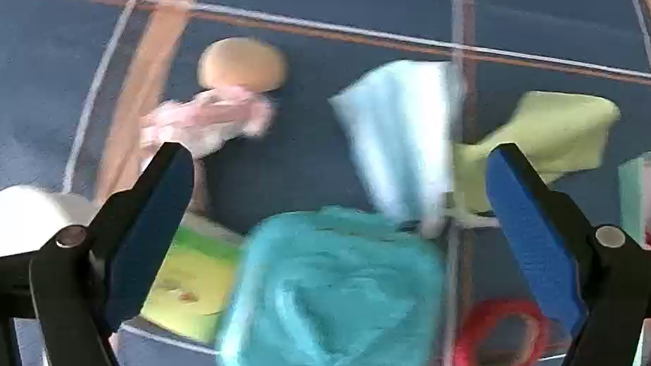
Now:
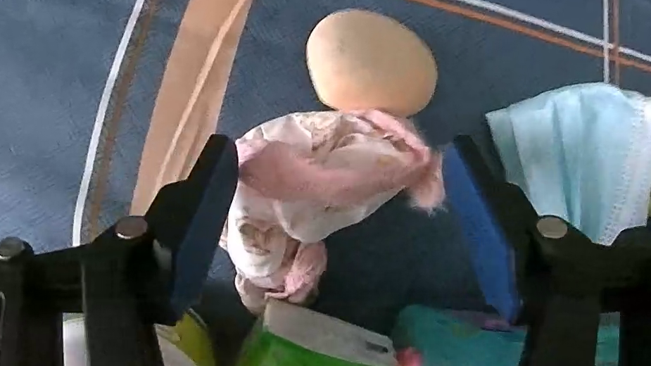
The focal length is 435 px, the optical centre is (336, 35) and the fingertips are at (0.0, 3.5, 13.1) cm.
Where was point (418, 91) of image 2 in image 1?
[269, 78]
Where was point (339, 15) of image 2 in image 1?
[225, 40]
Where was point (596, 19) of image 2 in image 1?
[447, 28]
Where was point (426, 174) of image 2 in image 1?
[249, 114]
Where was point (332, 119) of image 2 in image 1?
[208, 93]
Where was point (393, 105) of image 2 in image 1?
[247, 83]
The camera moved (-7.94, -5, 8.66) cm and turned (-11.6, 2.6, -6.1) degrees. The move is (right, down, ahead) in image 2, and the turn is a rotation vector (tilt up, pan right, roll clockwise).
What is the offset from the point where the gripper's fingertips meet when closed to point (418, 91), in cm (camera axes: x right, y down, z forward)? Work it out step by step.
In image 1: (269, 78)
Lens distortion: small
With the camera's turn undone = (269, 78) rotated by (11.6, -2.6, 6.1) degrees = (249, -19)
Shift in x = 249 − 418 = -169 px
Pixels from centre = 249 − 336 = -87 px
Depth = (focal length × move right − pixels from centre × move ahead) / shift = (435 × (-7.94) − (-87) × 8.66) / (-169) = (-3453.9 − (-753.42)) / (-169) = -2700.48 / (-169) = 16.0 cm
Right of the camera = (x − centre x) × depth / focal length = (418 − 336) × 16.0 / 435 = 3.0 cm
Down from the camera = (y − centre y) × depth / focal length = (91 − 35) × 16.0 / 435 = 2.1 cm
Offset = (right, down, depth) − fingertips = (3.0, 2.1, 16.0) − (0.0, 3.5, 13.1) = (3.0, -1.4, 2.9) cm
Is that point where the fingertips would close? no
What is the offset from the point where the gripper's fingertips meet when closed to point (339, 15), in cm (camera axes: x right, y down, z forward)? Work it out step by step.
In image 1: (225, 40)
Lens distortion: small
With the camera's turn undone = (225, 40) rotated by (11.6, -2.6, 6.1) degrees = (206, -63)
Shift in x = 206 − 339 = -133 px
Pixels from centre = 206 − 336 = -130 px
Depth = (focal length × move right − pixels from centre × move ahead) / shift = (435 × (-7.94) − (-130) × 8.66) / (-133) = (-3453.9 − (-1125.8)) / (-133) = -2328.1 / (-133) = 17.5 cm
Right of the camera = (x − centre x) × depth / focal length = (339 − 336) × 17.5 / 435 = 0.1 cm
Down from the camera = (y − centre y) × depth / focal length = (15 − 35) × 17.5 / 435 = -0.8 cm
Offset = (right, down, depth) − fingertips = (0.1, -0.8, 17.5) − (0.0, 3.5, 13.1) = (0.1, -4.3, 4.4) cm
Is that point where the fingertips would close? no
